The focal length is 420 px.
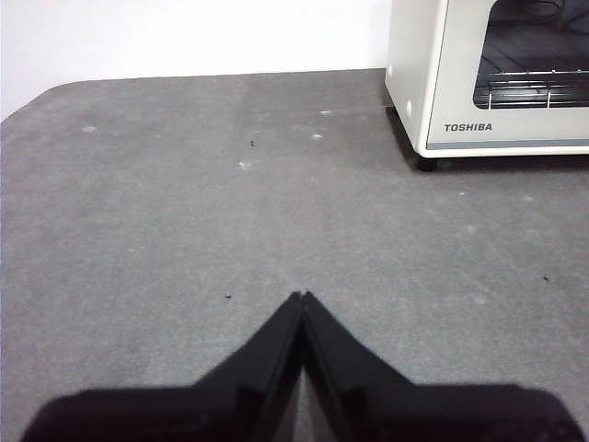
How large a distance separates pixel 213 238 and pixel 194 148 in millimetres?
172

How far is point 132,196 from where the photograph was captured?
0.39m

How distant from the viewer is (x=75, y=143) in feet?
1.60

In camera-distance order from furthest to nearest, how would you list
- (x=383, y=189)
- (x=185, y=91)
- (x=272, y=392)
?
(x=185, y=91) > (x=383, y=189) > (x=272, y=392)

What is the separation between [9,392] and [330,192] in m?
0.27

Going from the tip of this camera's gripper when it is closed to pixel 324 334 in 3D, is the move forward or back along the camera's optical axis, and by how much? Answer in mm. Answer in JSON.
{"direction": "back", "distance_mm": 24}

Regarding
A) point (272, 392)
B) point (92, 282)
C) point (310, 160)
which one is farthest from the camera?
point (310, 160)

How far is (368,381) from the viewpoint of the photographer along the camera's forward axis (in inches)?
3.10

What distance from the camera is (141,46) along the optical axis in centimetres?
66.3

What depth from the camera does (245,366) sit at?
0.09 m

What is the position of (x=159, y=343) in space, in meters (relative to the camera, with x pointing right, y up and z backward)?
(-0.085, -0.073, -0.251)

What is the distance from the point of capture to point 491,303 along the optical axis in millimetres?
269

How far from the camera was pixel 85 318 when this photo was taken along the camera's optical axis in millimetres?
269

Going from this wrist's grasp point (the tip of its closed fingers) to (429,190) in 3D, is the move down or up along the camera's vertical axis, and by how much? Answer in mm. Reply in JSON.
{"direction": "up", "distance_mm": 58}

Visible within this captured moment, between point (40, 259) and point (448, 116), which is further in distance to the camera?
point (448, 116)

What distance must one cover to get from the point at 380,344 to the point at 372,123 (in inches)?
12.95

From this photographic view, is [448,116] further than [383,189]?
No

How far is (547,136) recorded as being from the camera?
1.224 ft

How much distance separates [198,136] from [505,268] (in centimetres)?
35.7

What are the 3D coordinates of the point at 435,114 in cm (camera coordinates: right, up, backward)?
(11.5, 9.2, -36.0)

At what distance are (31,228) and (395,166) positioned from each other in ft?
1.09

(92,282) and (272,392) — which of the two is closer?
(272,392)

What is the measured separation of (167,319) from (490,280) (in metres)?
0.22

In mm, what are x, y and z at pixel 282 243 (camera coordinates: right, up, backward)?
(-14, -17, -325)

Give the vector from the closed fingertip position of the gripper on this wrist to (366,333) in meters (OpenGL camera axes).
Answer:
(0.039, -0.038, -0.130)

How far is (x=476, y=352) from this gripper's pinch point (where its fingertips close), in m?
0.16

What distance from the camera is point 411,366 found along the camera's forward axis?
0.767ft
